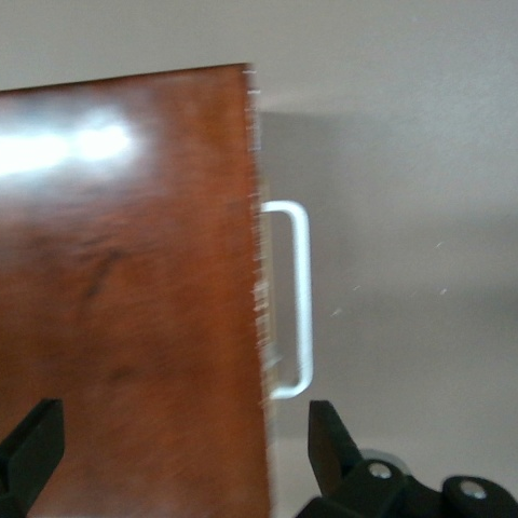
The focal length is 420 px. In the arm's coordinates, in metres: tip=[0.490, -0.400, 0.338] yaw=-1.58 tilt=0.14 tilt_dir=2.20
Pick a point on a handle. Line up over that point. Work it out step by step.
Handle: at (292, 209)
Where the gripper would land: (218, 320)
Error right in the picture ≈ 0.065 m
Error up in the picture ≈ 0.067 m
Picture right, in the arm's axes = (cos(yaw), sin(yaw)) = (cos(-1.58), sin(-1.58)) = (-0.009, -1.000)
Picture up, in the arm's axes = (-sin(yaw), cos(yaw)) = (1.000, -0.009)
Move = error right × picture right + error up × picture up = 0.065 × (-0.009, -1.000) + 0.067 × (1.000, -0.009) = (0.066, -0.066) m
New position = tip + move = (0.490, -0.400) + (0.066, -0.066) = (0.556, -0.466) m
Length of the move = √(0.066² + (-0.066)²) = 0.093 m
Already lined up (within 0.02 m)? 0.093 ≥ 0.02, so no
